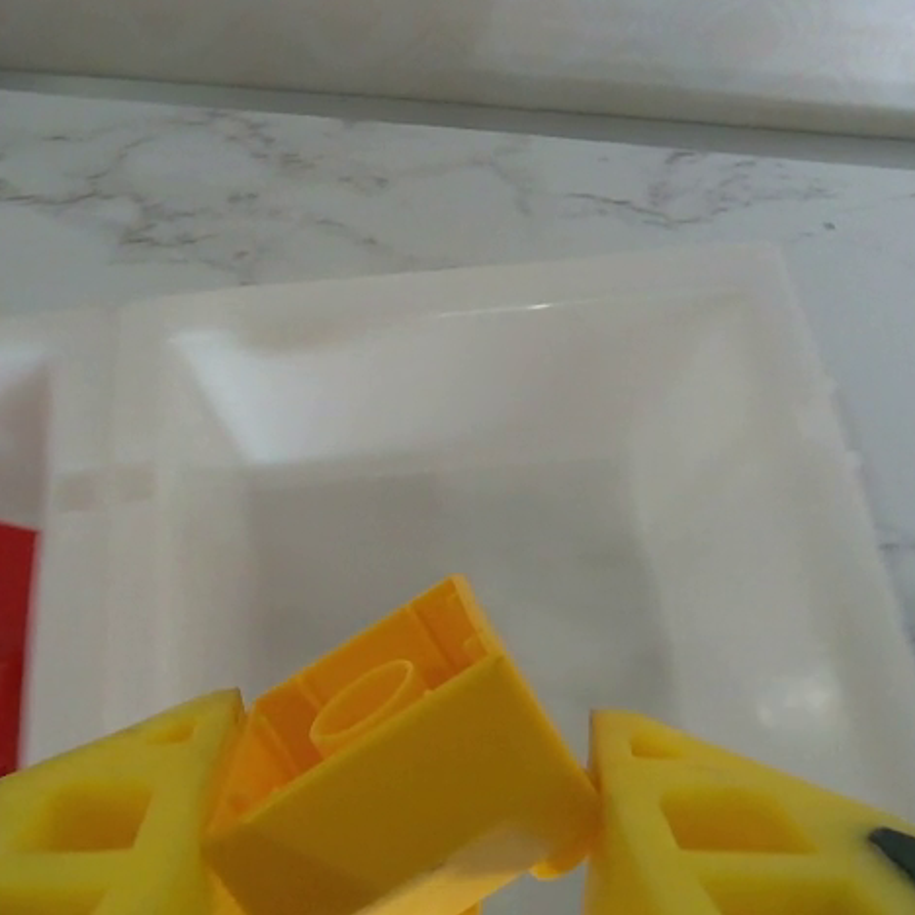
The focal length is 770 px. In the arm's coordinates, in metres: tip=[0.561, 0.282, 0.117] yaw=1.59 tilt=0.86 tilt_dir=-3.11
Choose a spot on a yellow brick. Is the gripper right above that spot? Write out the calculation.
Yellow brick: at (384, 751)
Spot straight below the gripper: (417, 751)
Error right in the picture ≈ -0.002 m
Error up in the picture ≈ -0.002 m
Picture right, in the arm's axes = (cos(yaw), sin(yaw)) = (cos(1.59), sin(1.59)) = (-0.019, 1.000)
Picture up, in the arm's axes = (-sin(yaw), cos(yaw)) = (-1.000, -0.019)
Move = error right * picture right + error up * picture up = -0.002 * (-0.019, 1.000) + (-0.002) * (-1.000, -0.019) = (0.002, -0.002) m
New position = tip + move = (0.561, 0.282) + (0.002, -0.002) = (0.563, 0.280) m
Distance to move = sqrt(0.002^2 + (-0.002)^2) = 0.003 m
Lined up (within 0.02 m)? 0.003 < 0.02, so yes
